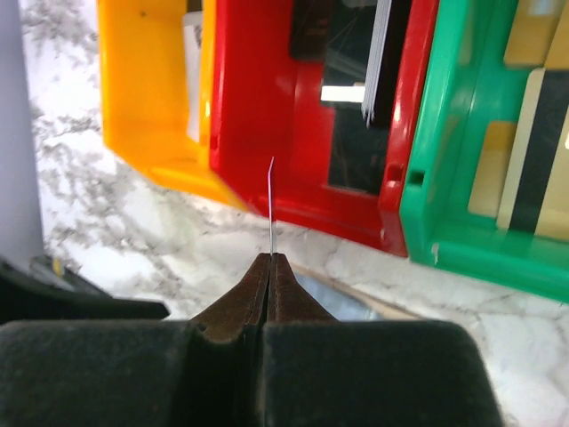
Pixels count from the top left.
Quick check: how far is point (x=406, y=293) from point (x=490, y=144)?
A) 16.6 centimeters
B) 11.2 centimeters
B
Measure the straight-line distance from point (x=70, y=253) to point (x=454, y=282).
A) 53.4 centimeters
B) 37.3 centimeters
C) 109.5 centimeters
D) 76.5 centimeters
A
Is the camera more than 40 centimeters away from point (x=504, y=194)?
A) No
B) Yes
A
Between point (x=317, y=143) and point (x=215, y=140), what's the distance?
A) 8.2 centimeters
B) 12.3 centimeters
A
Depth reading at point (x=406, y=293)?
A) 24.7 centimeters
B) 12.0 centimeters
A
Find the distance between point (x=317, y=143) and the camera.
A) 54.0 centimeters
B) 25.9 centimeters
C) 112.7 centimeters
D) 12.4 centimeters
B
